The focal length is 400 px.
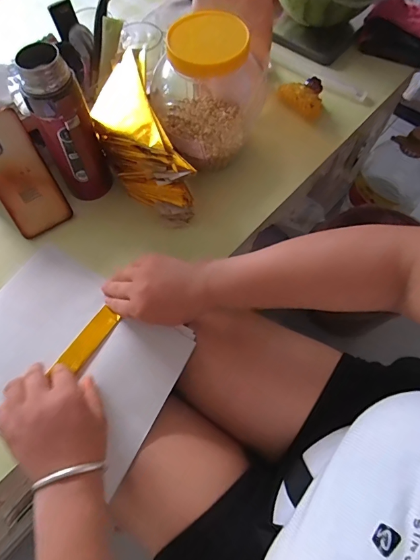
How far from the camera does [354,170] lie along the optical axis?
104.5cm

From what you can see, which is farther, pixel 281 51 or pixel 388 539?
pixel 281 51

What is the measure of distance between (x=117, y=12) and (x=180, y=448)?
34.40 inches

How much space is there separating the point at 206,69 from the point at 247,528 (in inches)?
20.31

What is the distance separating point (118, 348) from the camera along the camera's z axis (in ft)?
1.568

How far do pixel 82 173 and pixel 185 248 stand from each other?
0.173m

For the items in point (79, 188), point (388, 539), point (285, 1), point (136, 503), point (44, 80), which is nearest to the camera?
point (388, 539)

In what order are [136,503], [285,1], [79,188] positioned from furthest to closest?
[285,1] > [79,188] > [136,503]

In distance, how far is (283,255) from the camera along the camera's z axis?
0.413 m

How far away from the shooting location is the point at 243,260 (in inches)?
16.88

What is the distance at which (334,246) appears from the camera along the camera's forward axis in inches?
15.54

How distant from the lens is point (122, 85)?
50.3 cm

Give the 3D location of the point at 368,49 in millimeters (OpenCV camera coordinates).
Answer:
(287, -418, 698)

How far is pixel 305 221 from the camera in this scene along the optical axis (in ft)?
2.988

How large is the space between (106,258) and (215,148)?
0.218 m

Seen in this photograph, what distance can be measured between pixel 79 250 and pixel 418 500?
0.460m

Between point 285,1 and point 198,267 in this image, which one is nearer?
point 198,267

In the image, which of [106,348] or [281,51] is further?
[281,51]

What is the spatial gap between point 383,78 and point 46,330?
72.3cm

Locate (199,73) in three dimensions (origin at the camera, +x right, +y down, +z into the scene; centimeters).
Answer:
(-1.2, -23.3, 42.6)

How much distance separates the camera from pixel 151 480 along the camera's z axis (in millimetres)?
451

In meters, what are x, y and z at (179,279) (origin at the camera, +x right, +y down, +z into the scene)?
(-0.034, -0.001, 0.433)

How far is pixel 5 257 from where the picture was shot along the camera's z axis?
532mm
